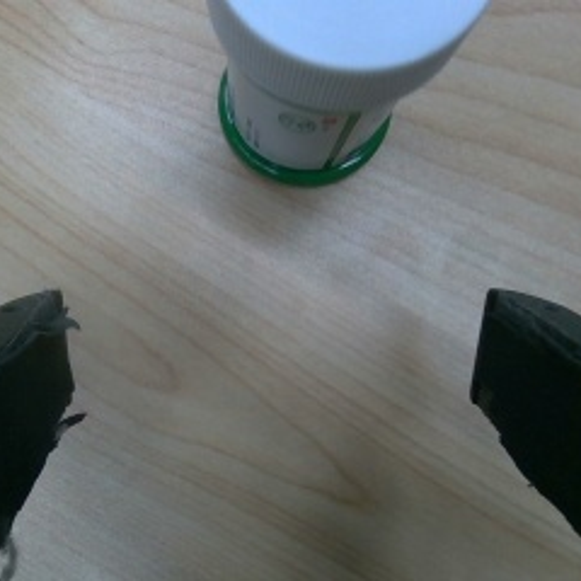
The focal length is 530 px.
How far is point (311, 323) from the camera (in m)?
0.117
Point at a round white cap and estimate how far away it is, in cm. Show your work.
Location: (337, 54)
Edge pixels: (228, 55), (451, 55)
Size in pixels = 451 - 228 = 223 px
Actual size ≈ 3.0 cm
Distance = focal length × actual size / size in pixels = 530 × 3.0 / 223 = 7.1 cm
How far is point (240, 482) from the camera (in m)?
0.114
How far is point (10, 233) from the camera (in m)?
0.119
